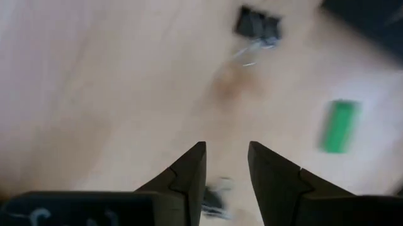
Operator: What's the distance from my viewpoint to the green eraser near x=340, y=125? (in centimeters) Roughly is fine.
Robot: 19 cm
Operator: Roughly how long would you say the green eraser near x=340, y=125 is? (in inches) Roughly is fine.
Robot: 2 in
